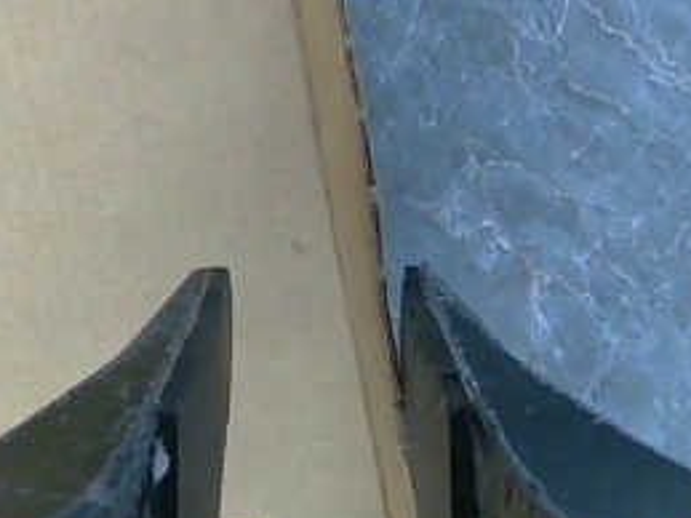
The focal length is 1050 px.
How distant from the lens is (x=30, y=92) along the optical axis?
206 millimetres

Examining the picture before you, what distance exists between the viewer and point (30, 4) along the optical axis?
0.658ft

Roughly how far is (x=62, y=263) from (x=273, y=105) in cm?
5.6

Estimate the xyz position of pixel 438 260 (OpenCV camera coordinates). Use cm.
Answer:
(2.2, 0.0, 25.4)

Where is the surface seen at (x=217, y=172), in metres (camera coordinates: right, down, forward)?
(-0.028, -0.019, 0.226)

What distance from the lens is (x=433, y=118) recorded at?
24.1 centimetres

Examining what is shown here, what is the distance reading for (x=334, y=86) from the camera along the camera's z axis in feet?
0.750

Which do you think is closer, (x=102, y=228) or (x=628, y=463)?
(x=628, y=463)

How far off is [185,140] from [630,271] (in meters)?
0.125

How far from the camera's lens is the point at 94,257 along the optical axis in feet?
0.728

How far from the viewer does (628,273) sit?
27.6 cm

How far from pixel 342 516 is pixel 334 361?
0.041 meters

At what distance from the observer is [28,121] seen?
0.208 m

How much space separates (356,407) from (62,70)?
0.348 ft

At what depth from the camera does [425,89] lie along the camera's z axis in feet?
0.783

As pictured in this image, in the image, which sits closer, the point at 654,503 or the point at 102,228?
the point at 654,503

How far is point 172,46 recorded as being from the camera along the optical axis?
0.213m

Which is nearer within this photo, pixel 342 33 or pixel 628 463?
pixel 628 463

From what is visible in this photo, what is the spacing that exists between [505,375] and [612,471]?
2.5 cm

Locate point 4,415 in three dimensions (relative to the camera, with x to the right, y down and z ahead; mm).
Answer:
(-73, 33, 225)

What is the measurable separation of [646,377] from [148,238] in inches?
5.70
